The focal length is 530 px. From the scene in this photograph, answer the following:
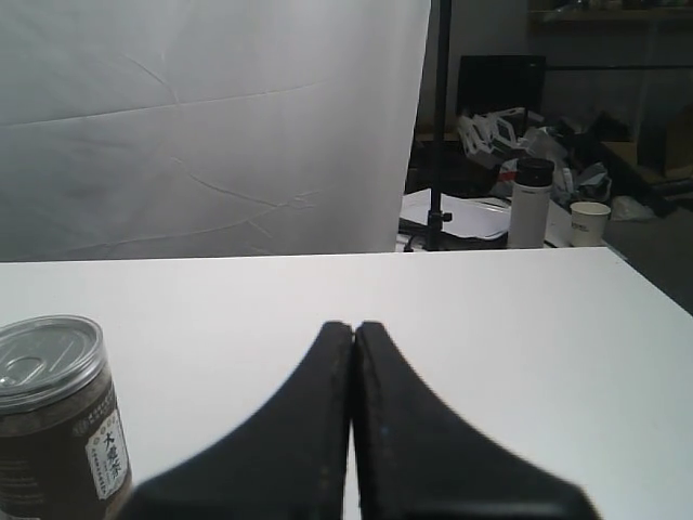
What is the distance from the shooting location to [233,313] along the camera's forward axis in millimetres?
554

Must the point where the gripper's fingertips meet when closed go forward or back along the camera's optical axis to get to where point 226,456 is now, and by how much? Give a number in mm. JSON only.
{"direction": "back", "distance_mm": 56}

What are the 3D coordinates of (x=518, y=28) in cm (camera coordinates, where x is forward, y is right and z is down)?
(330.8, 106.1, -129.3)

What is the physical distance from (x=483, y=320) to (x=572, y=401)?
0.128m

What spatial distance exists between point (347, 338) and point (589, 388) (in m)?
0.410

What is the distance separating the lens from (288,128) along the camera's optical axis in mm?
956

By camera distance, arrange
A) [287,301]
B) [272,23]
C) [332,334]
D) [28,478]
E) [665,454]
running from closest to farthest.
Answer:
[332,334] → [28,478] → [665,454] → [287,301] → [272,23]

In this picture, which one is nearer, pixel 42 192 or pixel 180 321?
pixel 180 321

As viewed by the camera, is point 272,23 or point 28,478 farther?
point 272,23

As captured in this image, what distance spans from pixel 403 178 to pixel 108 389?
0.805m

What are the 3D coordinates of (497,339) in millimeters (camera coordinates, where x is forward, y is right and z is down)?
(511, 145, 96)

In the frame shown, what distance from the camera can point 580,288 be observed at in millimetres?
604

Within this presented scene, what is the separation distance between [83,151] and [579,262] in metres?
0.814

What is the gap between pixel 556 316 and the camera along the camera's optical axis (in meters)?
0.550

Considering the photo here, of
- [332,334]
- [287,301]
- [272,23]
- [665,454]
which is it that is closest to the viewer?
[332,334]

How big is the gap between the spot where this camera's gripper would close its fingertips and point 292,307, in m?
0.451

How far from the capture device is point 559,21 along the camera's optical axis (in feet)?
10.766

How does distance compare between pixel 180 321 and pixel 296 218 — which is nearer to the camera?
pixel 180 321

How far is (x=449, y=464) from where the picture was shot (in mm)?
63

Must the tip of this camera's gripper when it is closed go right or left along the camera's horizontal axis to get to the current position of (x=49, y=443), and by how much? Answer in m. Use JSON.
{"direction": "left", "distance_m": 0.156}

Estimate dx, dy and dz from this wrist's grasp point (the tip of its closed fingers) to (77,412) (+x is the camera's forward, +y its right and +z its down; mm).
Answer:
(166, -144, 58)

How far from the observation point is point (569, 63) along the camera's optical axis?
3369 mm

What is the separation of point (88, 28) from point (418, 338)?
2.407 ft

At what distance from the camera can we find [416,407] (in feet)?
0.261

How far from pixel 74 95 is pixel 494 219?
894mm

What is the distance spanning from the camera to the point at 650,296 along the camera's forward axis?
1.929 ft

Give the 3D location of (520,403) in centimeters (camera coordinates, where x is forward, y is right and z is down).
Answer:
(42.9, 14.0, 13.1)
